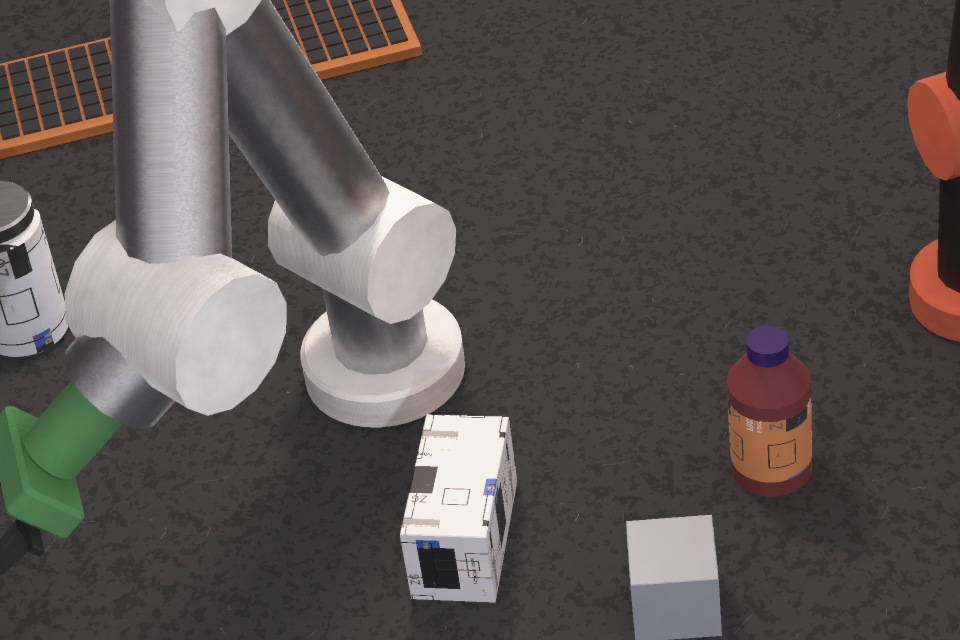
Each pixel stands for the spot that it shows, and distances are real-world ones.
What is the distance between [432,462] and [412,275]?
14.9 centimetres

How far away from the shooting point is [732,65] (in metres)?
2.253

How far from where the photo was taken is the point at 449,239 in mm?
1901

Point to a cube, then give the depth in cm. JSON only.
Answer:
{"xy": [674, 578], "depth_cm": 173.2}

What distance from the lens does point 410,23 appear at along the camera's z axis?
232.9cm

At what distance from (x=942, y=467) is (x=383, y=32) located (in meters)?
0.729

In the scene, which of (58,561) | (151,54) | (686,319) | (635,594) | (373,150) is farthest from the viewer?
(373,150)

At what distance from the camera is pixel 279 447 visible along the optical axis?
195.3cm

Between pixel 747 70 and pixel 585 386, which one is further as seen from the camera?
pixel 747 70

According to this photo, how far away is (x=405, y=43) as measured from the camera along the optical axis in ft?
7.558

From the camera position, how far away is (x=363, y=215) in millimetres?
1834

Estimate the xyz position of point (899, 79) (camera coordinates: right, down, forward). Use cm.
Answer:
(36.9, -21.1, 221.3)

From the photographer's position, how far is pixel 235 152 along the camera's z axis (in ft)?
7.325

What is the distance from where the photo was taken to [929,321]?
77.32 inches

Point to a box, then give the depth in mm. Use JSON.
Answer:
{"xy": [459, 508], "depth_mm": 1789}

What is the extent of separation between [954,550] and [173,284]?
0.611 metres

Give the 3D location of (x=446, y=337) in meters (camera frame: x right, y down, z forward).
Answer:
(-0.026, 0.014, 1.974)

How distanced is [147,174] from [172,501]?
40.9 cm

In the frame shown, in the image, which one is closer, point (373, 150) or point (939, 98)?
point (939, 98)
